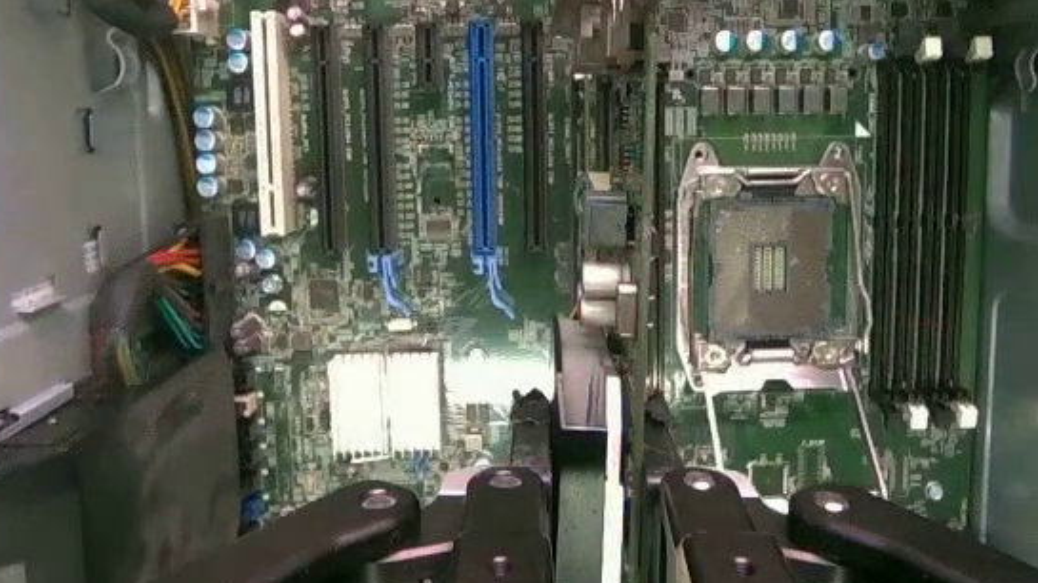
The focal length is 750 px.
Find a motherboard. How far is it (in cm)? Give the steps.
Position in the image: (412, 157)
Endpoints: (237, 248), (980, 197)
Span in pixels = sqrt((980 - 237)^2 + (248 - 197)^2) = 745 px
Physical span: about 30.2 cm
Distance = focal length * physical span / span in pixels = 750 * 30.2 / 745 = 30.4 cm
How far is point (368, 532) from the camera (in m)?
0.091
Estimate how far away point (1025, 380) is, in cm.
28.8
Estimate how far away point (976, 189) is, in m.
0.307
